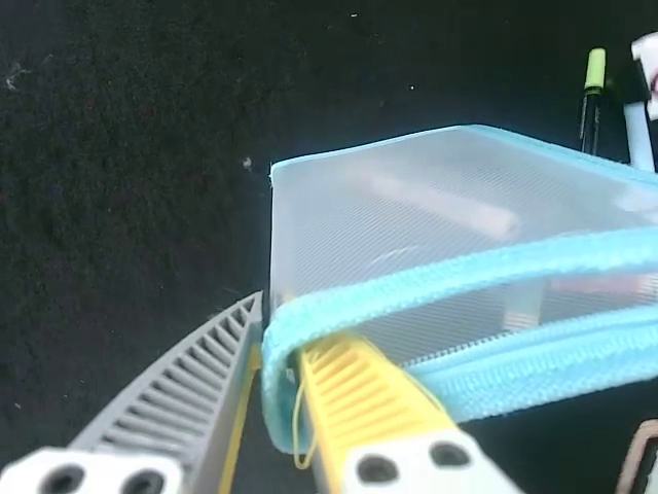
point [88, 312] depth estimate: 24.3 cm
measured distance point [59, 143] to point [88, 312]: 8.6 cm
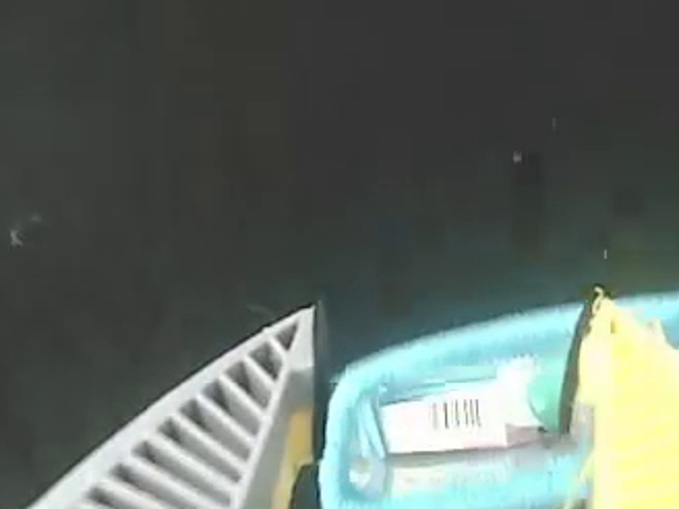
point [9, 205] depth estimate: 47.8 cm
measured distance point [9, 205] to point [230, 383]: 38.9 cm
